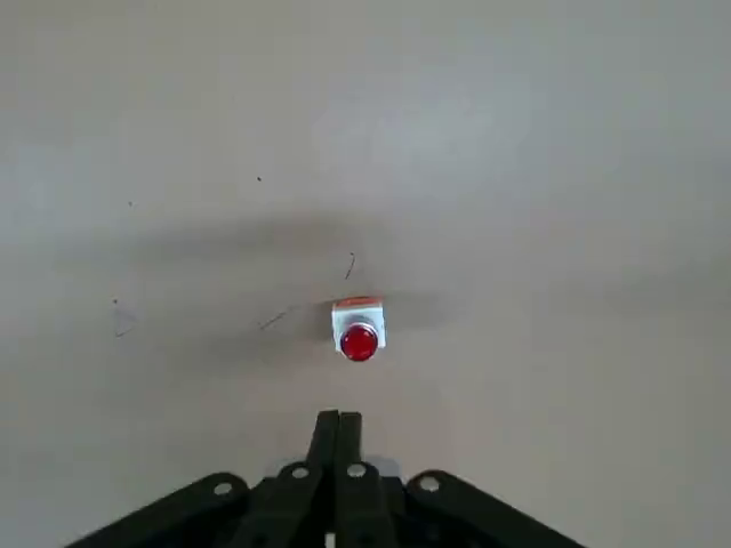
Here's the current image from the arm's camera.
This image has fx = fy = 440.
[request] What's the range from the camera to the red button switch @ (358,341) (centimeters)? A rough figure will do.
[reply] 29
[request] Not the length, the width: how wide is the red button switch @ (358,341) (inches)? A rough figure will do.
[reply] 1
